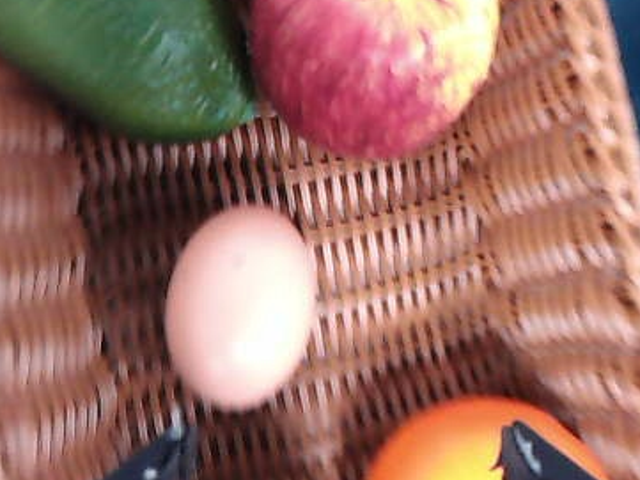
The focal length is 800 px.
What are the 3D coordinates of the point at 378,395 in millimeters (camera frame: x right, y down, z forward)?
(20, 52, 268)

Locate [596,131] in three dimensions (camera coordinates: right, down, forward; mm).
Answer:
(79, -31, 229)

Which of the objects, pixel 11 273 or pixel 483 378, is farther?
pixel 483 378

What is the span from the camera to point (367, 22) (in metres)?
0.205

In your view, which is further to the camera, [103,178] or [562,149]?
[103,178]

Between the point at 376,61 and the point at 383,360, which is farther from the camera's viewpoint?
the point at 383,360

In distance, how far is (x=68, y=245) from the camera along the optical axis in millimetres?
254

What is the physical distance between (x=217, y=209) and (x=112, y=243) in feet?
0.115

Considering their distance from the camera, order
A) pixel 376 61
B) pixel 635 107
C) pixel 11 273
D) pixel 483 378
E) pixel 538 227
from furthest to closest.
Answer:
pixel 635 107
pixel 483 378
pixel 538 227
pixel 11 273
pixel 376 61

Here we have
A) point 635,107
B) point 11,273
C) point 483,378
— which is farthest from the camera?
point 635,107

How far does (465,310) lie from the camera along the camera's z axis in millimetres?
274

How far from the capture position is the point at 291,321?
0.232 metres

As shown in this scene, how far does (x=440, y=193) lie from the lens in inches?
10.86

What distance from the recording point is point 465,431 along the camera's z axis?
22.3cm

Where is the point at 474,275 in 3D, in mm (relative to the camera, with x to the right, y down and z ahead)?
(53, 12, 275)

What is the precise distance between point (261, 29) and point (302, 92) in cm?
2.1

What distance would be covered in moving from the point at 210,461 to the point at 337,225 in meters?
0.088

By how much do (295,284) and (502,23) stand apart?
10.7 centimetres

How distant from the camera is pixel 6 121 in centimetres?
23.9

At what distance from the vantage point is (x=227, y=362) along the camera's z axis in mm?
228

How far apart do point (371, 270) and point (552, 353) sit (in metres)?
0.065

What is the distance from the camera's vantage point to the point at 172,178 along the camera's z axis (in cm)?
26.8

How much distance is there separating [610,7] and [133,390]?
217 millimetres
